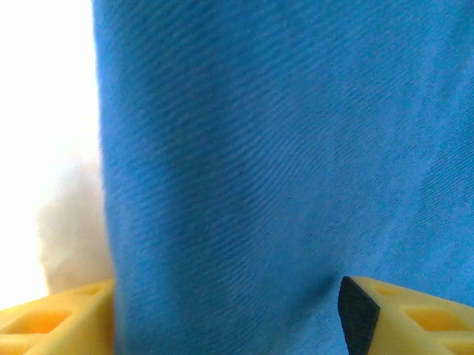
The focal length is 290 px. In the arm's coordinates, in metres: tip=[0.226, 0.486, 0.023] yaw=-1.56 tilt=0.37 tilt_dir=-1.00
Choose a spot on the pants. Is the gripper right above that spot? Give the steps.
Pants: at (281, 147)
Where the gripper would land: (239, 290)
Error right in the picture ≈ 0.010 m
Error up in the picture ≈ 0.047 m
Picture right, in the arm's axes = (cos(yaw), sin(yaw)) = (cos(-1.56), sin(-1.56)) = (0.011, -1.000)
Picture up, in the arm's axes = (-sin(yaw), cos(yaw)) = (1.000, 0.011)
Move = error right × picture right + error up × picture up = 0.010 × (0.011, -1.000) + 0.047 × (1.000, 0.011) = (0.047, -0.009) m
Goal = tip + move = (0.226, 0.486) + (0.047, -0.009) = (0.273, 0.477) m
Distance to move = √(0.047² + (-0.009)²) = 0.048 m
Lined up (within 0.02 m)? 0.048 ≥ 0.02, so no
